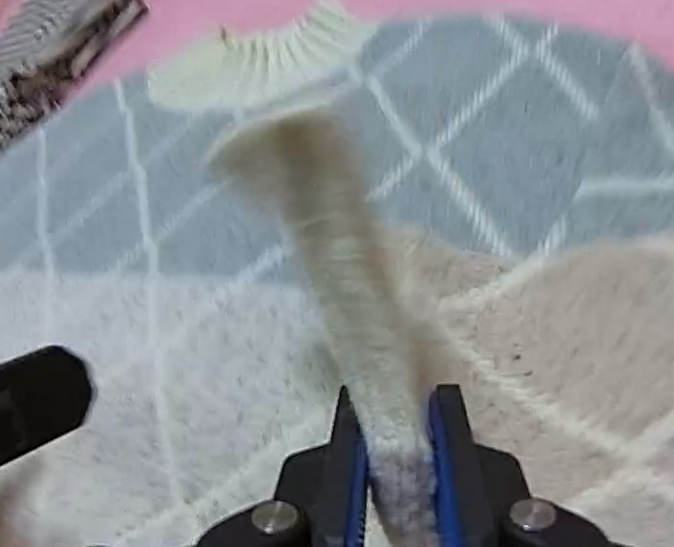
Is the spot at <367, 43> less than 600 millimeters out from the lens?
Yes.
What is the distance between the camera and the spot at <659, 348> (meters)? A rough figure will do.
Roughly 0.14 meters.
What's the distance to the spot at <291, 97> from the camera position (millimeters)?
Roughly 303 millimeters.
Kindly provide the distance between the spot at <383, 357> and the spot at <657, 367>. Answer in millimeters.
Roughly 81 millimeters.
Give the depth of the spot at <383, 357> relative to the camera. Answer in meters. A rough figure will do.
Roughly 0.12 meters.
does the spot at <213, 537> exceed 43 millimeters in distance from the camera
Yes.
